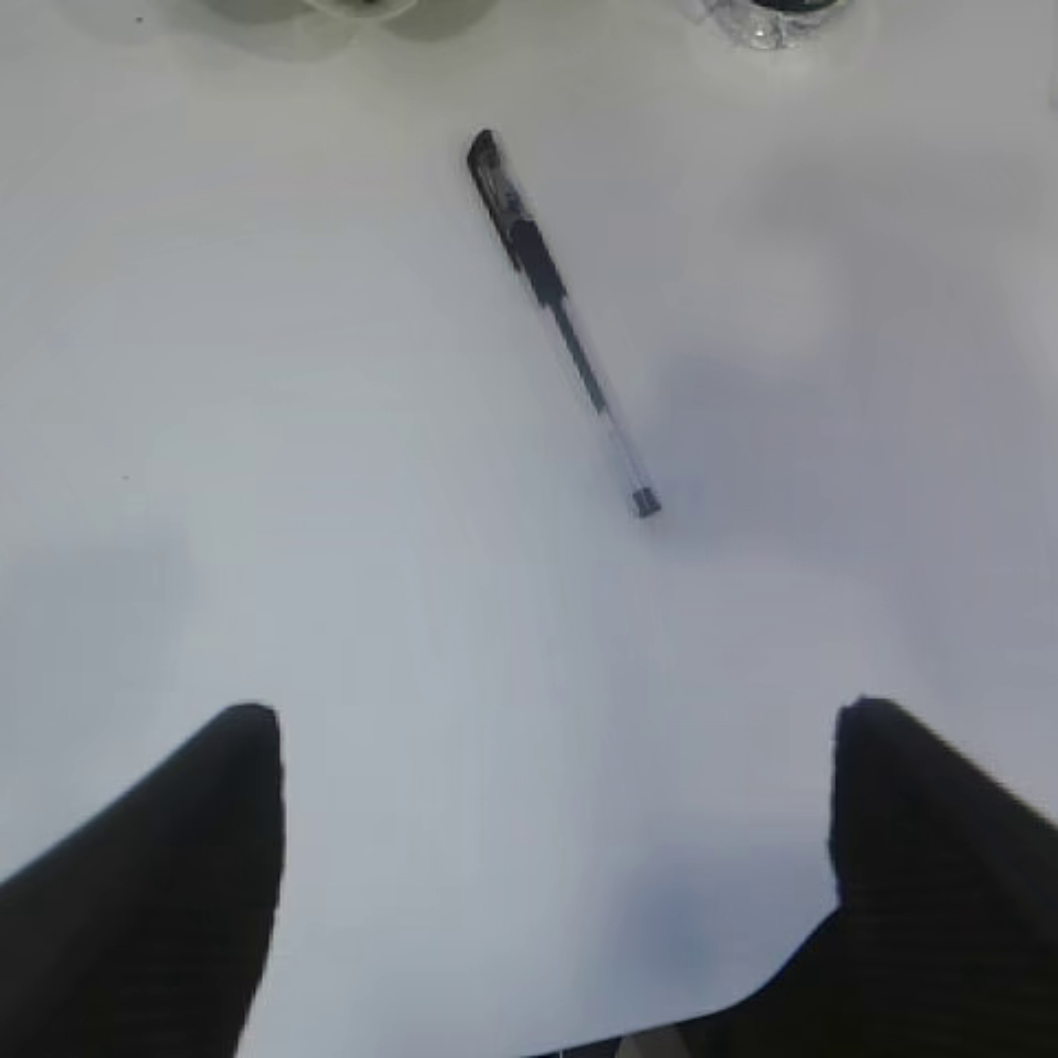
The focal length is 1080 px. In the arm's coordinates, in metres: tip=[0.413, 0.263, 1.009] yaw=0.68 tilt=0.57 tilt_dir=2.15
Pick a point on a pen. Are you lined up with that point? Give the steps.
Pen: at (521, 236)
Spot straight below the gripper: (501, 736)
Error right in the image ≈ 0.004 m
Error up in the image ≈ 0.173 m
Image right, in the arm's axes = (cos(yaw), sin(yaw)) = (cos(0.68), sin(0.68)) = (0.778, 0.629)
Image up, in the arm's axes = (-sin(yaw), cos(yaw)) = (-0.629, 0.778)
Move = error right × image right + error up × image up = 0.004 × (0.778, 0.629) + 0.173 × (-0.629, 0.778) = (-0.106, 0.137) m
Goal = tip + move = (0.413, 0.263) + (-0.106, 0.137) = (0.307, 0.400) m
Length of the move = √((-0.106)² + 0.137²) = 0.173 m
Lined up (within 0.02 m)? 0.173 ≥ 0.02, so no
